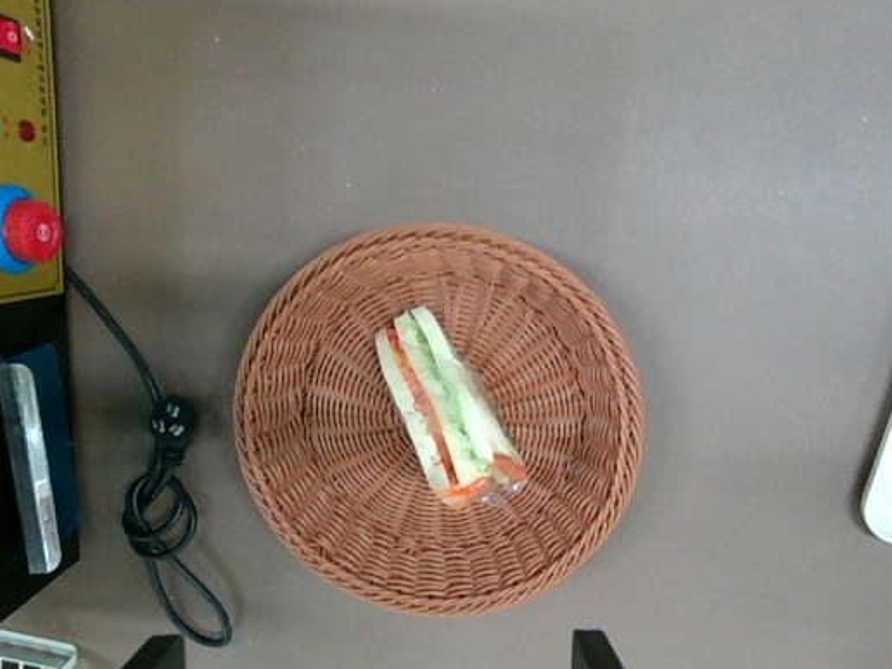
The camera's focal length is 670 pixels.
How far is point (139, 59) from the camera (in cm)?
49.4
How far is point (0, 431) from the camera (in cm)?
46.1
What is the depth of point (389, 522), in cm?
54.0
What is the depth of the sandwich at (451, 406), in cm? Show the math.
Real span ≈ 6.0 cm
Opposite edges: (407, 432), (482, 389)
Span in the image = √((482 - 407)² + (432 - 389)²) = 86 px
Depth = focal length · real span / span in the image = 670 · 6.0 / 86 = 46.7 cm
